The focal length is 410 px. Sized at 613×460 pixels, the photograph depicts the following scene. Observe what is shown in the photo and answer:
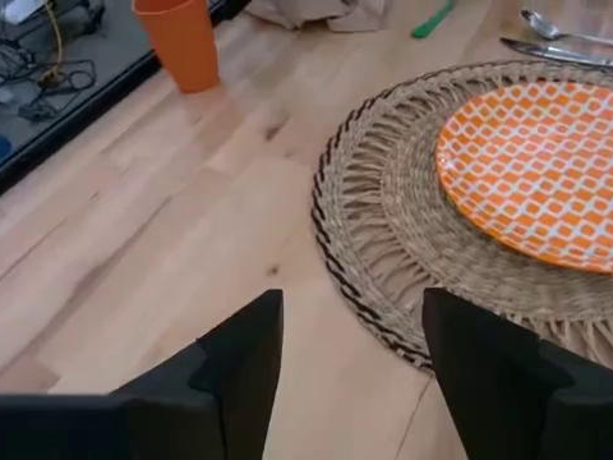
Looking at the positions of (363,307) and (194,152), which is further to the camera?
(194,152)

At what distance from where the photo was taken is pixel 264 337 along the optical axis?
0.266ft

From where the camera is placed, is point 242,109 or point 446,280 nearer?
point 446,280

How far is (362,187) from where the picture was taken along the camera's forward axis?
37.1 centimetres

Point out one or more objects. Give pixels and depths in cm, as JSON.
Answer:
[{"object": "placemat", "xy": [365, 243], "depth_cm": 33.3}, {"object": "cup", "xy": [180, 41], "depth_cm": 46.3}]

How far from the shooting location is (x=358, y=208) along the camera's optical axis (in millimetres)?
354

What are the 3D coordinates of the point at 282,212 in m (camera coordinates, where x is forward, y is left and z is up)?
(0.372, 0.021, 0.015)

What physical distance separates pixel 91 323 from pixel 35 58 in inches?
115.28

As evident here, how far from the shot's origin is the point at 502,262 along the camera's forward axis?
0.995 ft

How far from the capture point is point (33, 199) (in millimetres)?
434

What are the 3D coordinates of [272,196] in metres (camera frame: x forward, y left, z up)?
(0.386, 0.031, 0.031)

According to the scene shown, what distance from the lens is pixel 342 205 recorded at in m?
0.360

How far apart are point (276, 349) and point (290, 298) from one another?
0.223 meters

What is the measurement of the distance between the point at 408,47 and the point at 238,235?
33.5 cm

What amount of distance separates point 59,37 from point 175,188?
2908 millimetres

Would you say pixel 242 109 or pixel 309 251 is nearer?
pixel 309 251

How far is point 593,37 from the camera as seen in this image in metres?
0.469

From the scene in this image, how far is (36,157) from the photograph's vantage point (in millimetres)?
466
